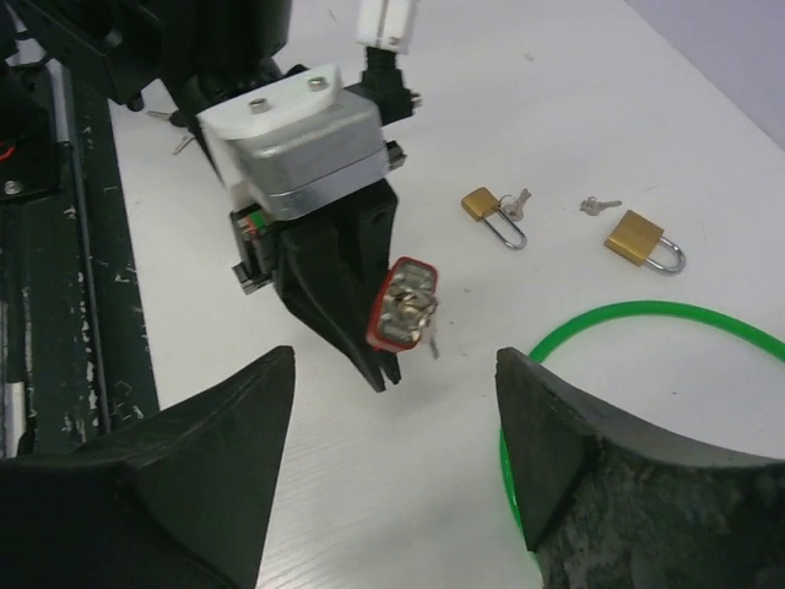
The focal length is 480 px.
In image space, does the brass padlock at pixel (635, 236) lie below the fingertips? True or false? False.
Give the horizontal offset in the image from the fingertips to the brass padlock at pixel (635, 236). Best guess: 22.5 cm right.
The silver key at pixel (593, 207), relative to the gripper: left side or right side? My answer: right.
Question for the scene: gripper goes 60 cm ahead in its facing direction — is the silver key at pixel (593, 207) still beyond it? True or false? False
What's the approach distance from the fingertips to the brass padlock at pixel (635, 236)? About 25.4 cm.
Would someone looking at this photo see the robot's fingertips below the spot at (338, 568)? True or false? False.
